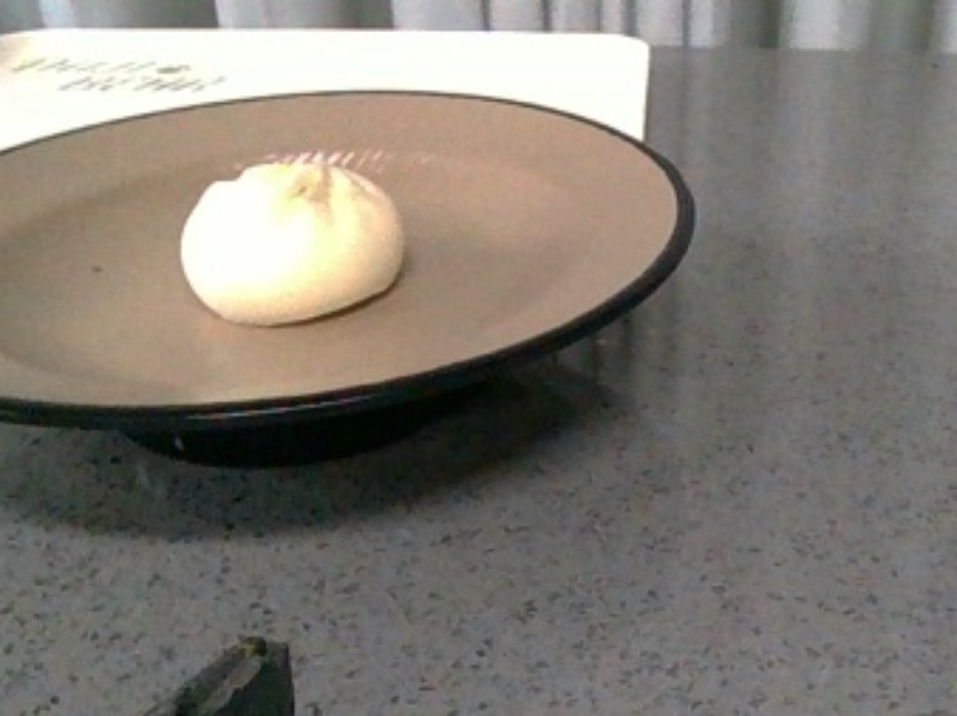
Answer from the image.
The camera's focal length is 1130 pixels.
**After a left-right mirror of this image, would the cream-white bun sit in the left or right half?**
right

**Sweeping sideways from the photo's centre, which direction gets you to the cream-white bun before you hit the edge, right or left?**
left

